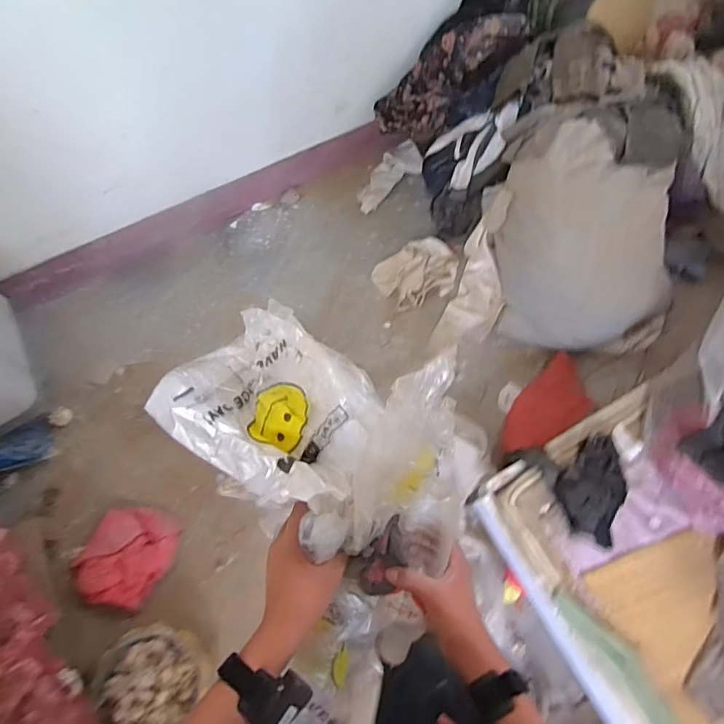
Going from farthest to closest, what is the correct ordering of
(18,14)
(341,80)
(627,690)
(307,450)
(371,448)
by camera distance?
(341,80) → (18,14) → (627,690) → (307,450) → (371,448)

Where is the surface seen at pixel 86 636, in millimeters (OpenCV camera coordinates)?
(-705, 701, 1251)

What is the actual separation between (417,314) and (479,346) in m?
0.244

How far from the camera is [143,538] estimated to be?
4.646ft

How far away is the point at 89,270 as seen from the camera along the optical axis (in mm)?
1687

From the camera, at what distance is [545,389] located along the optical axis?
162.5 cm

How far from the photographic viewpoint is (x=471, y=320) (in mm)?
1714

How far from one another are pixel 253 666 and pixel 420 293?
1443mm

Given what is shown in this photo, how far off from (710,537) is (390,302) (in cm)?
112.9

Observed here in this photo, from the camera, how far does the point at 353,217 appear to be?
1.886 m

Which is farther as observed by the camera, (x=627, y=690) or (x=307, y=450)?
(x=627, y=690)

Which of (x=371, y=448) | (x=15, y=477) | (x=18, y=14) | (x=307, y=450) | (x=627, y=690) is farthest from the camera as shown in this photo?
(x=15, y=477)

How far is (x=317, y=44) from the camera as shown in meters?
1.622

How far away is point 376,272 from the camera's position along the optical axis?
69.88 inches

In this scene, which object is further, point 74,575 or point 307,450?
point 74,575

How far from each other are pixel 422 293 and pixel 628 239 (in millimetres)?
663

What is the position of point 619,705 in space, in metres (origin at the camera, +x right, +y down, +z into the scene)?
(0.540, 0.720, 1.025)

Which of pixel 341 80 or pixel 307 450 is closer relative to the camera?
pixel 307 450

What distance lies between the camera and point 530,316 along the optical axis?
164.9 cm

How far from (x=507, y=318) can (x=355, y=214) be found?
70.0 cm

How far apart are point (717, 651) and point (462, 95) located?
5.313 feet

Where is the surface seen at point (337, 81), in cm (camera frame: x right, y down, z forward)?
(-8.6, -98.6, 171.9)

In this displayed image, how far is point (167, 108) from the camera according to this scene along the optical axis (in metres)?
1.567
